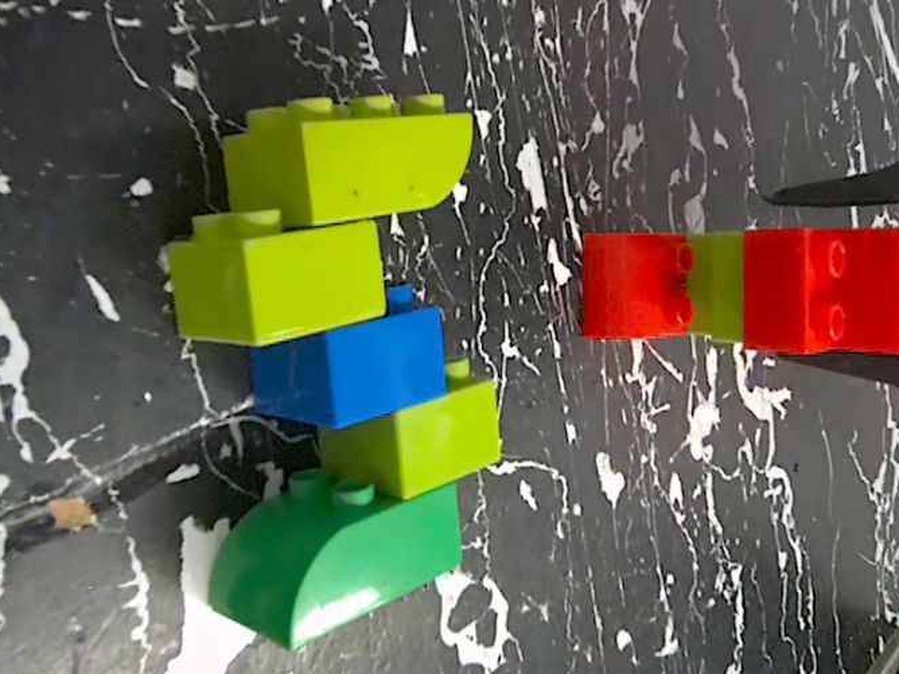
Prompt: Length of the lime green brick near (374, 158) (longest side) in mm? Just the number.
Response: 53

